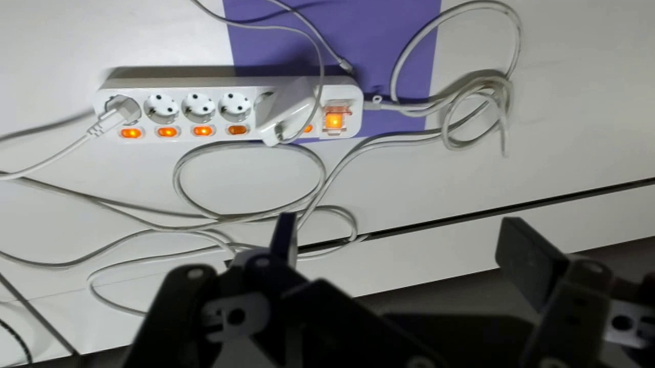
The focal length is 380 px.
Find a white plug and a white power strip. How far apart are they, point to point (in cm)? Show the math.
White plug: at (292, 101), depth ≈ 39.4 cm
White power strip: at (208, 110), depth ≈ 46.7 cm
Difference in the image plane ≈ 11.2 cm
Depth difference = 46.7 - 39.4 = 7.3 cm
Distance = √(difference in the image plane² + depth difference²) = √(11.2² + 7.3²) = 13.4 cm
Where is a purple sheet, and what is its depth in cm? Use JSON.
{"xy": [369, 27], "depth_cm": 45.7}
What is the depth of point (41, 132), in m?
0.472
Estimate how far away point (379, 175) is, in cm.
59.4
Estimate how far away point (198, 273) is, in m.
0.106
